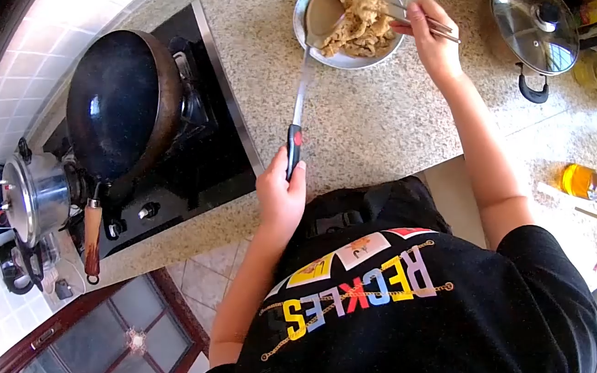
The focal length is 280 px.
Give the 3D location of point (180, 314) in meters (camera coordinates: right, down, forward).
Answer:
(-0.830, 0.868, 1.693)

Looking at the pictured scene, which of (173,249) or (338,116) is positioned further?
(173,249)

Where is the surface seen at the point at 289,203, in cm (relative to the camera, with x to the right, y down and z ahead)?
(-1.1, 2.3, 37.6)

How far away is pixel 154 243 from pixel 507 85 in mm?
897

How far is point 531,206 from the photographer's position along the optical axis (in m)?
0.47

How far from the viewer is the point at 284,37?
0.50 meters

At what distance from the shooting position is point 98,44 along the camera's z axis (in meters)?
0.39

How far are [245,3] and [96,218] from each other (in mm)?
515

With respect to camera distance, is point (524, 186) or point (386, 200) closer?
point (386, 200)

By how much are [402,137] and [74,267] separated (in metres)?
1.14

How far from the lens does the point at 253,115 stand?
0.54 meters

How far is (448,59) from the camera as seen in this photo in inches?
11.86

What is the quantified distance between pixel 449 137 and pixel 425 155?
0.202ft

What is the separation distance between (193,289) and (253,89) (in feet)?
5.40

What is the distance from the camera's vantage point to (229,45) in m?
0.53

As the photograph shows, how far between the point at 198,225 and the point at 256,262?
0.31 meters

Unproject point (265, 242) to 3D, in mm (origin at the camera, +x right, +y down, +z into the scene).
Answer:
(-45, 76, 377)

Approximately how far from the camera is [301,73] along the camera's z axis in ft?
1.64

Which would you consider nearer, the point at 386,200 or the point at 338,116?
the point at 386,200

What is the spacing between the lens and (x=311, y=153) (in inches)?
21.21

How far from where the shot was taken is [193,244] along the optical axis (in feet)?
2.09
